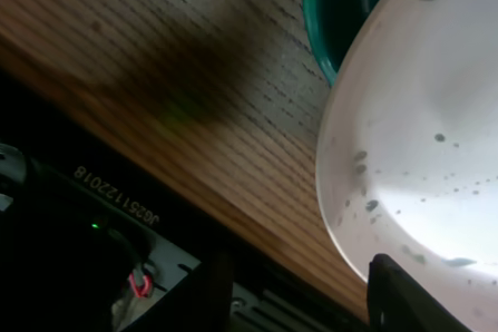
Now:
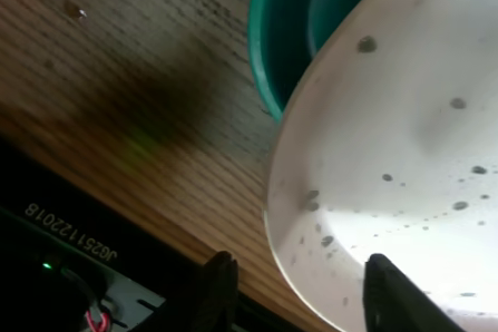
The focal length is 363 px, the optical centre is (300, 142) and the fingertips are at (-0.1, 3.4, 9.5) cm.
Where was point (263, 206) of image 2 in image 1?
[310, 168]
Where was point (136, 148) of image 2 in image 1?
[177, 112]
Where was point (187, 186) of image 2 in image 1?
[228, 152]
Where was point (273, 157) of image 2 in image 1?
[324, 113]
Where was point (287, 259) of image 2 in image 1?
[335, 219]
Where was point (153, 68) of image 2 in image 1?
[198, 27]
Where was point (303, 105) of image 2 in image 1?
[362, 55]
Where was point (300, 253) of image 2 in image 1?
[345, 215]
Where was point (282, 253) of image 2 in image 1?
[329, 213]
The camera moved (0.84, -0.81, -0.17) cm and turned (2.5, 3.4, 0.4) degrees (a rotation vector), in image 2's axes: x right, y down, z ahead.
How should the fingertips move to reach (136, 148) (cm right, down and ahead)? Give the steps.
Same point in image 1: (177, 112)
Lens distortion: small
With the camera's turn undone = (177, 112) rotated by (-2.5, -3.4, -0.4) degrees = (153, 128)
Shift in y = 128 − 148 = -20 px
Pixels from centre = 128 − 142 = -14 px
Depth = (focal length × move down − pixels from centre × move ahead) / shift = (363 × (-0.81) − (-14) × (-0.17)) / (-20) = (-294.03 − 2.38) / (-20) = -296.41 / (-20) = 14.8 cm
Right of the camera = (x − centre x) × depth / focal length = (136 − 300) × 14.8 / 363 = -6.7 cm
Down from the camera = (y − centre y) × depth / focal length = (148 − 142) × 14.8 / 363 = 0.2 cm
From the fingertips = (right, down, depth) − fingertips = (-6.7, 0.2, 14.8) − (-0.1, 3.4, 9.5) = (-6.6, -3.2, 5.3) cm
Is that point where the fingertips would close? no
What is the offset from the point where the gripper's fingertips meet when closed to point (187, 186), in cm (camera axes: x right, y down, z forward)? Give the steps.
Same point in image 1: (228, 152)
Lens distortion: small
With the camera's turn undone = (228, 152) rotated by (-2.5, -3.4, -0.4) degrees = (205, 169)
Shift in x = 205 − 187 = 18 px
Pixels from centre = 205 − 300 = -95 px
Depth = (focal length × move right − pixels from centre × move ahead) / shift = (363 × 0.84 − (-95) × (-0.17)) / 18 = (304.92 − 16.15) / 18 = 288.77 / 18 = 16.0 cm
Right of the camera = (x − centre x) × depth / focal length = (187 − 300) × 16.0 / 363 = -5.0 cm
Down from the camera = (y − centre y) × depth / focal length = (186 − 142) × 16.0 / 363 = 1.9 cm
From the fingertips = (right, down, depth) − fingertips = (-5.0, 1.9, 16.0) − (-0.1, 3.4, 9.5) = (-4.9, -1.5, 6.5) cm
Is that point where the fingertips would close? no
